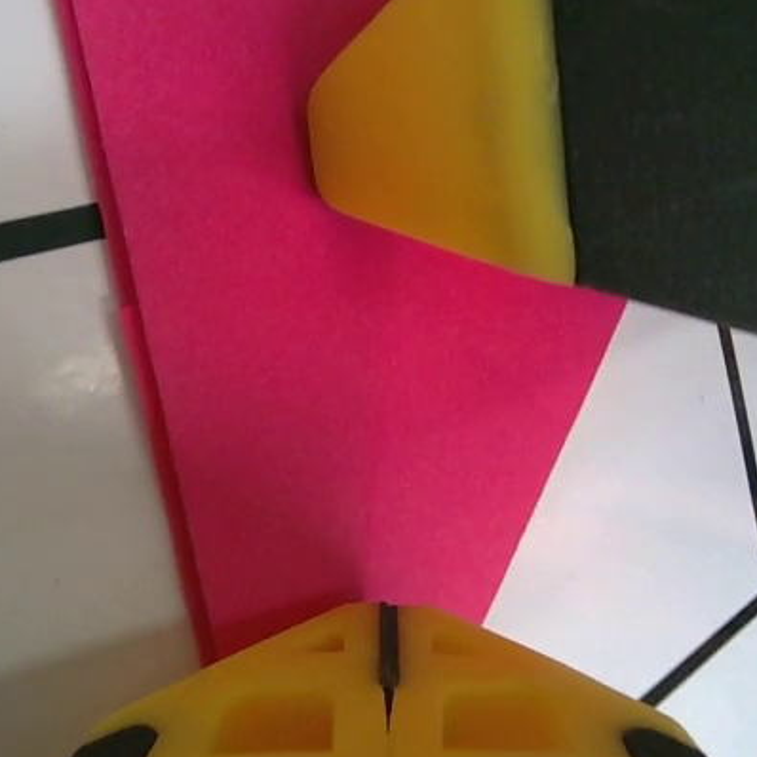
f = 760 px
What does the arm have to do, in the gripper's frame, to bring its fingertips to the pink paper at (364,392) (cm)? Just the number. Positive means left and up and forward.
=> [+0.3, +2.5, +2.0]
